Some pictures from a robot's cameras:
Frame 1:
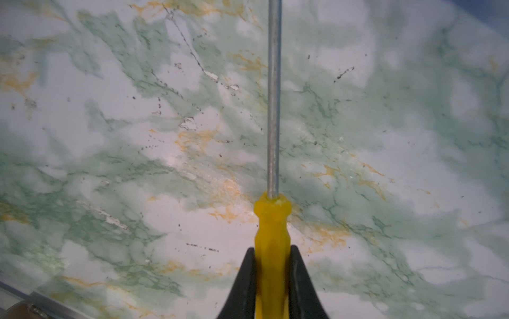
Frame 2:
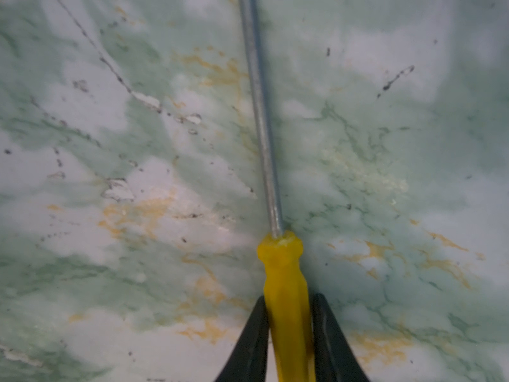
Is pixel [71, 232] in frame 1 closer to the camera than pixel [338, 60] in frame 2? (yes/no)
no

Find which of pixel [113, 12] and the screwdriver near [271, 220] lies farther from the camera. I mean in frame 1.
pixel [113, 12]

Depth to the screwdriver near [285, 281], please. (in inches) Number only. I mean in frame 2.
3.1

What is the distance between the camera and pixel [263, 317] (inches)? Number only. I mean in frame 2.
3.2

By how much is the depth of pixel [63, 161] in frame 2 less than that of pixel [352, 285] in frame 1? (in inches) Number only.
2.0

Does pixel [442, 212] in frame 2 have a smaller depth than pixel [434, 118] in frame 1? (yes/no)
yes

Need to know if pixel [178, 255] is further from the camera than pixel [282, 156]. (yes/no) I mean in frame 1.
yes

